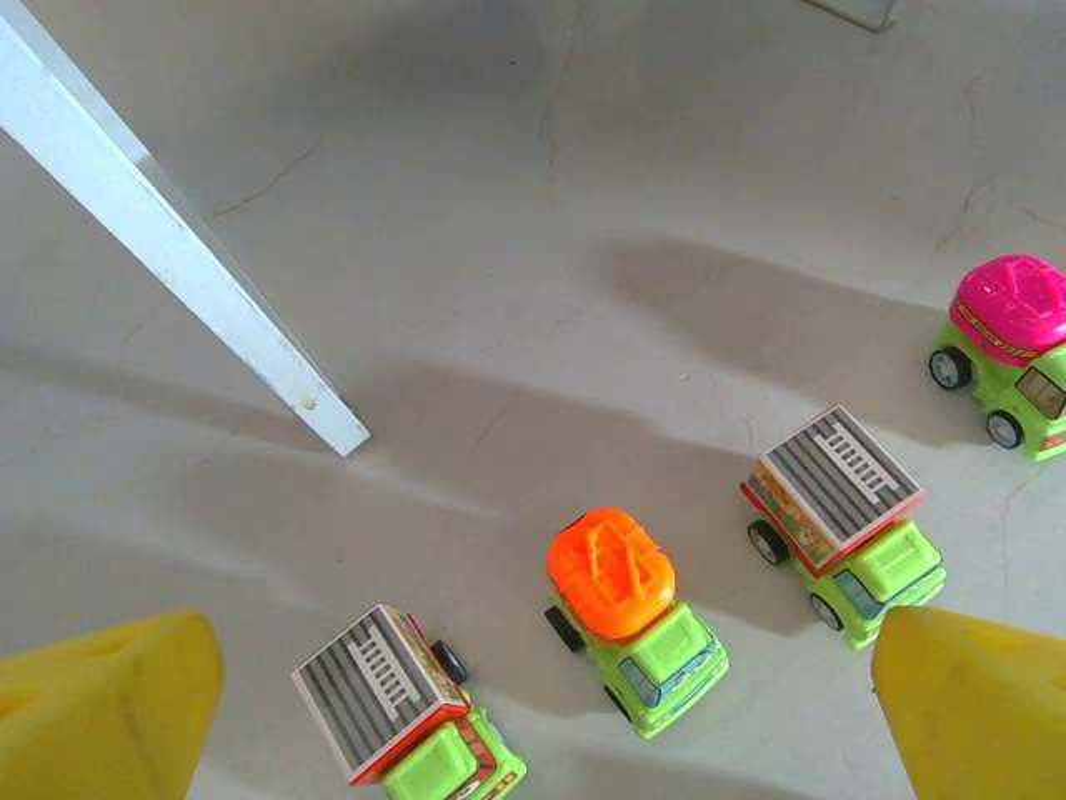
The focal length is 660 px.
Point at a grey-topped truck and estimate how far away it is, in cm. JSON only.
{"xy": [408, 725], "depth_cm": 14.2}
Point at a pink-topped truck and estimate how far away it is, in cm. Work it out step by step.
Location: (1008, 350)
Edges: (996, 259), (996, 444)
Size in the image = 444 - 259 = 185 px
Physical size ≈ 5.3 cm
Depth = focal length * physical size / size in the image = 660 * 5.3 / 185 = 18.9 cm
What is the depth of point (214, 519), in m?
0.214
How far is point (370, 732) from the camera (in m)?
0.142
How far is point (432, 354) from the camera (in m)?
0.232
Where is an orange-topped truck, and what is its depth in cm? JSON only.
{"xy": [633, 617], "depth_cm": 14.7}
